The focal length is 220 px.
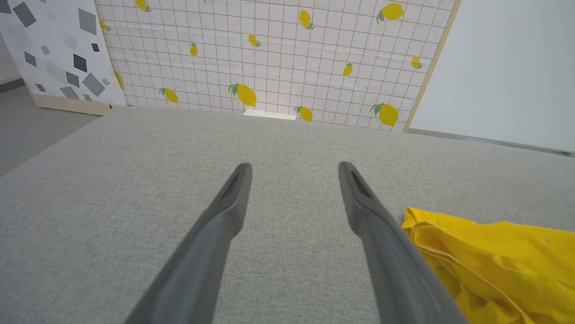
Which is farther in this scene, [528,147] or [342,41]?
[528,147]

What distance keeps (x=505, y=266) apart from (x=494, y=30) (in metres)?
1.131

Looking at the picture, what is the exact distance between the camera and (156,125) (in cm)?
36.8

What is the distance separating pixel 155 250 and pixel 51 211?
0.127 metres

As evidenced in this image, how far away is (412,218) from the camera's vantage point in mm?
218

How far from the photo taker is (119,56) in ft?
2.925

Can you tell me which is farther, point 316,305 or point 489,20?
point 489,20

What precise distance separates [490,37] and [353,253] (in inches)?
45.27

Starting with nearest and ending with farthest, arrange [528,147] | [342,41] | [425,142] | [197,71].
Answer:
[425,142] < [342,41] < [197,71] < [528,147]

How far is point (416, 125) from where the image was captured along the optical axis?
109.7 centimetres

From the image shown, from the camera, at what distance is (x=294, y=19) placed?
0.748 meters

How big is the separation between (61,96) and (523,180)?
168.3 centimetres

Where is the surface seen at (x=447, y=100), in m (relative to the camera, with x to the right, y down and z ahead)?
(0.757, -0.249, 1.011)

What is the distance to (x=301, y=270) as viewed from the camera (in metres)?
0.183

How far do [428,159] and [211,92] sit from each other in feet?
2.805

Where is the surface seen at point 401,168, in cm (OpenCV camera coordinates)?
(16.2, 2.1, 30.7)

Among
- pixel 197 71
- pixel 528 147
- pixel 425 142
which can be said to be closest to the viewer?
pixel 425 142

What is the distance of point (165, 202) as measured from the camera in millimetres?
230

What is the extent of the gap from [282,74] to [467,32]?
764 mm

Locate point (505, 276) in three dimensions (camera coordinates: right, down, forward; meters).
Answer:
(0.139, 0.078, 0.130)

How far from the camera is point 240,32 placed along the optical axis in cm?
79.0

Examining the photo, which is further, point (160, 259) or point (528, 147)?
point (528, 147)

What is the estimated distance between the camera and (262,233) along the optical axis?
208 millimetres
